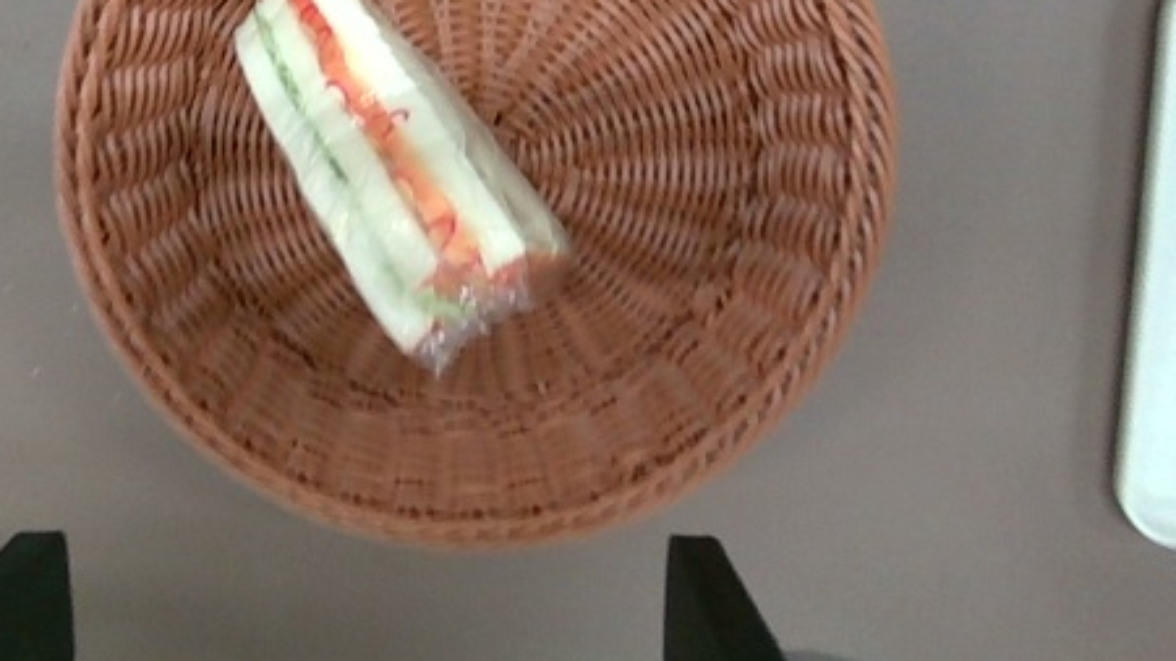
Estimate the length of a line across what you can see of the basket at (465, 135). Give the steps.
Physical size ≈ 28.5 cm
Endpoints: (58, 135), (892, 135)
Apparent size = 892 − 58 = 834 px
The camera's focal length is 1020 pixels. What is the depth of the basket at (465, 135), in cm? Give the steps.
Distance = focal length × physical size ÷ apparent size = 1020 × 28.5 ÷ 834 = 34.9 cm
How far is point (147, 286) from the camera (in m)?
0.377
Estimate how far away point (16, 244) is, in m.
0.419
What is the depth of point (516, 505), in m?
0.396
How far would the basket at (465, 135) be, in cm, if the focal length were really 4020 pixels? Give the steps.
Distance = focal length × physical size ÷ apparent size = 4020 × 28.5 ÷ 834 = 137.4 cm
